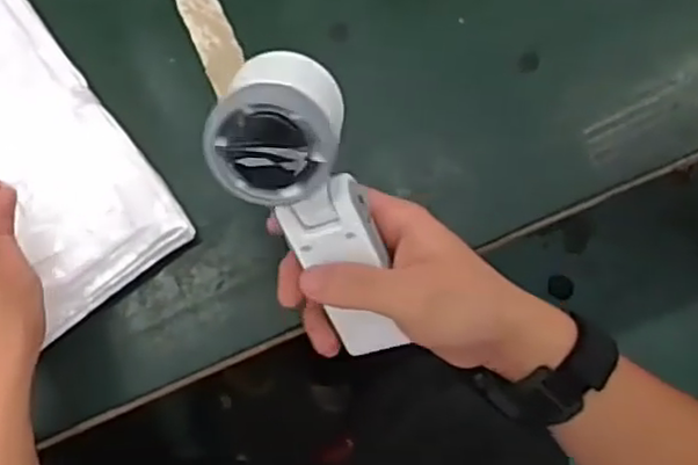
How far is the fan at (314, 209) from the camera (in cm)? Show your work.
Endpoints: (263, 52), (351, 354)
Actual size ≈ 15.6 cm
Apparent size = √((351 - 263)² + (354 - 52)²) = 315 px
Focal length ≈ 780 px
Depth = focal length · actual size / apparent size = 780 · 15.6 / 315 = 38.6 cm
